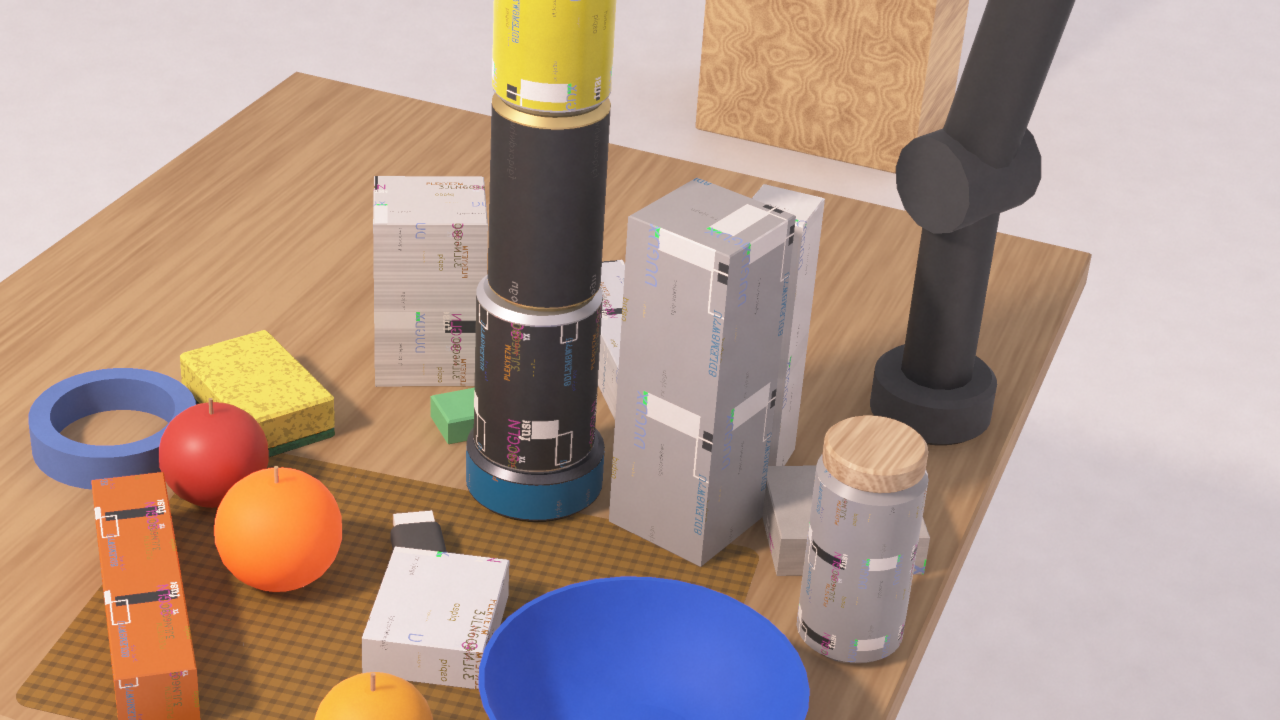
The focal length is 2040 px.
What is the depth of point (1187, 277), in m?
2.833
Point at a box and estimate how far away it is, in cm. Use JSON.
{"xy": [698, 367], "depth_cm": 114.5}
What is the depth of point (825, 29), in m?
2.982
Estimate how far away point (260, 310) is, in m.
1.431
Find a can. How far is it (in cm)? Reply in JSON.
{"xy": [535, 382], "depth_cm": 118.2}
